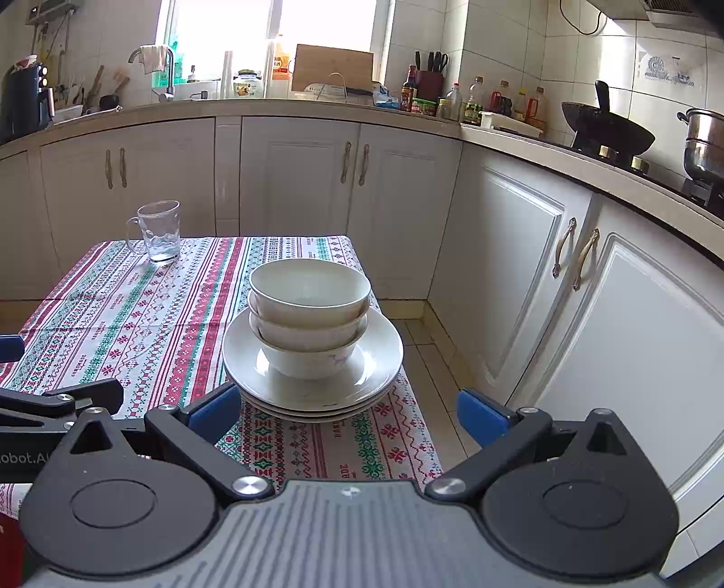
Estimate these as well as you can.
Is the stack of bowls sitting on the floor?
No, the bowls are stacked on plates on the table.
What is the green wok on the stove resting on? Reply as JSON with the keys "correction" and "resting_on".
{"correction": "The wok is black, not green.", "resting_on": "a stove burner"}
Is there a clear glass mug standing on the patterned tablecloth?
Yes, a clear glass mug stands on the tablecloth.
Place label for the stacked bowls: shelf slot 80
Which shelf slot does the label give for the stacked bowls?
The label gives shelf slot 80 for the stacked bowls.
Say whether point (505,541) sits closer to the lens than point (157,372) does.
Yes
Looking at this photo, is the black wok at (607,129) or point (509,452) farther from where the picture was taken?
black wok at (607,129)
